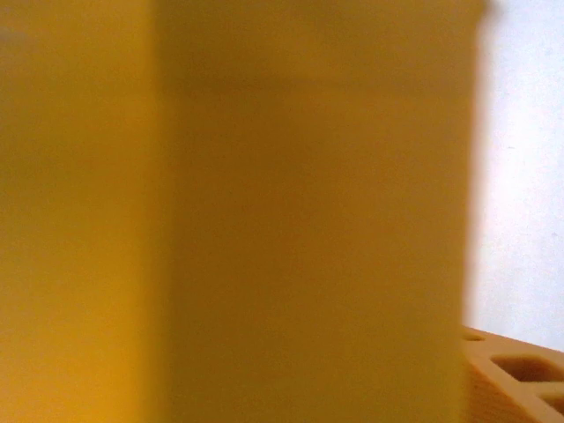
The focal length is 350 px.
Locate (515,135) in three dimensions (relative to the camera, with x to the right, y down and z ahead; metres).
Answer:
(0.099, -0.032, 0.145)

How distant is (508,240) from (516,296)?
0.031 metres

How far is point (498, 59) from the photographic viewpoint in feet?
0.447

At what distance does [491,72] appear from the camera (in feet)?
0.448

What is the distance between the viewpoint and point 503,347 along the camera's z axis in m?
0.074

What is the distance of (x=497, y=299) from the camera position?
0.531ft

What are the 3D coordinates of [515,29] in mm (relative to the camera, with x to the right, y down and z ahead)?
(92, -72, 135)

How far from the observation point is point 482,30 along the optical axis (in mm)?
132

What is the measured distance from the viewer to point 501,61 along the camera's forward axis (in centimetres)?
13.7

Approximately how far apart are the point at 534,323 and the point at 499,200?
7.2 cm

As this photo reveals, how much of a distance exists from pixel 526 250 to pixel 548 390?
0.122 meters

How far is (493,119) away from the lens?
141 millimetres

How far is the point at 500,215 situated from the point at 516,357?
99 millimetres

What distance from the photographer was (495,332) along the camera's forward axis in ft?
0.545

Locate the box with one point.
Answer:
(248,212)
